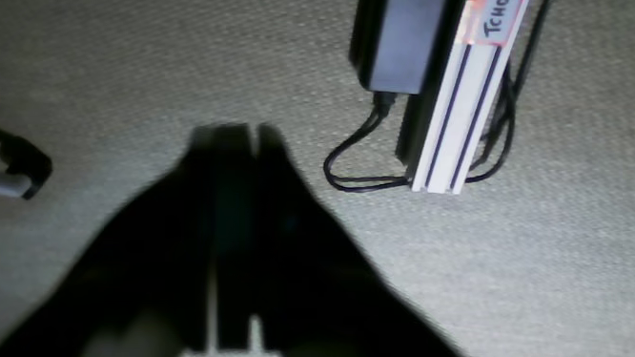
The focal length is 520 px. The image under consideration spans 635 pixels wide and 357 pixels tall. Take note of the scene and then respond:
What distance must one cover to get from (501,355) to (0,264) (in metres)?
0.869

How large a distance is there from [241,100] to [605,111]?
16.88 inches

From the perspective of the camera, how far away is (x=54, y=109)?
667 mm

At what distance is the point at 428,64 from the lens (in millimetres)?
575

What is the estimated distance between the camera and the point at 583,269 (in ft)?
2.613

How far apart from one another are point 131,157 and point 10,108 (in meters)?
0.178

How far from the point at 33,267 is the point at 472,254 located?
71.0 centimetres

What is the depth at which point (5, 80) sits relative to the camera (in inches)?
25.41

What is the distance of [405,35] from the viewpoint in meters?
0.553

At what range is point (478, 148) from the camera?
2.229 ft

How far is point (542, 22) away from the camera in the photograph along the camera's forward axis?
24.02 inches

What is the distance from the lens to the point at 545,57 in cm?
63.2

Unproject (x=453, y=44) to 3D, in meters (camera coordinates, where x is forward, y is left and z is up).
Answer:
(0.549, -0.130, 0.131)

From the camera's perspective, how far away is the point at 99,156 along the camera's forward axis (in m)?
0.704

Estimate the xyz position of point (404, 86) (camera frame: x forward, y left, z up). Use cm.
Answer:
(58.6, -9.0, 9.8)

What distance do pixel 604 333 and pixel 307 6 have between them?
0.681 m

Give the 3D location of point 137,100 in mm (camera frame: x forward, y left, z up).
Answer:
(660, 236, 102)

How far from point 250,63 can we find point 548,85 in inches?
13.59
